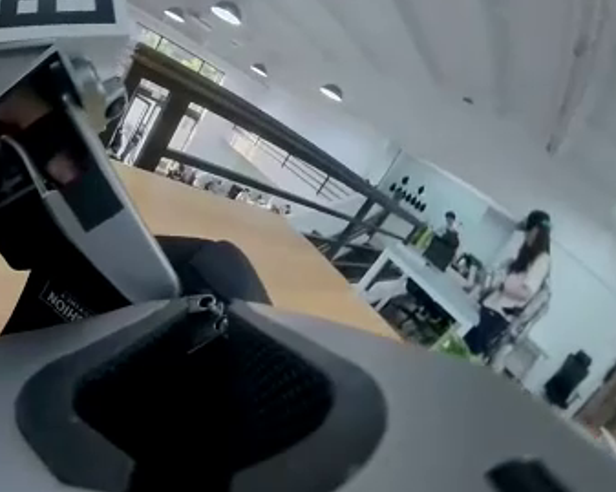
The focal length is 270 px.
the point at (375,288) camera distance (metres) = 3.347
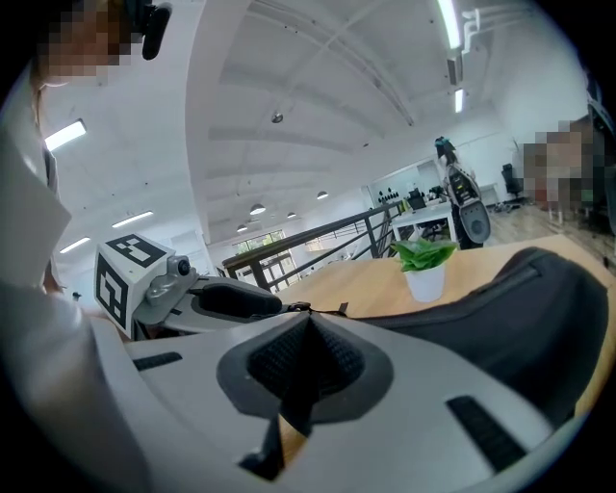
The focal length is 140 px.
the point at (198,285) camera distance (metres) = 0.145
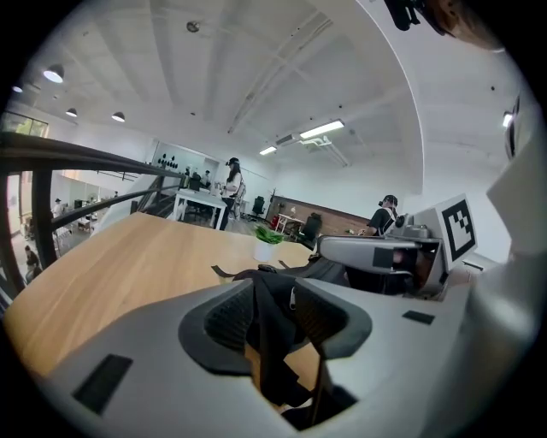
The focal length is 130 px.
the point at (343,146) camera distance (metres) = 3.188
